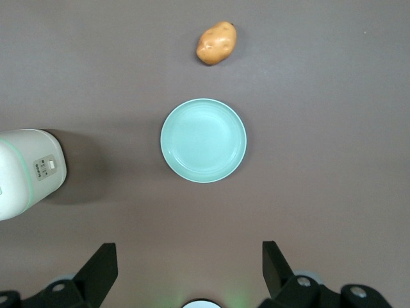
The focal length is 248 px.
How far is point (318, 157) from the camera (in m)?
0.597
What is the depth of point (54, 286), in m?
0.094
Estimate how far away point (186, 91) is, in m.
0.566
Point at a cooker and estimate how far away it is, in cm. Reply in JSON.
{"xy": [26, 171], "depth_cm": 46.6}
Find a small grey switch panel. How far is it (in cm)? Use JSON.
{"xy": [49, 167], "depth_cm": 53.1}
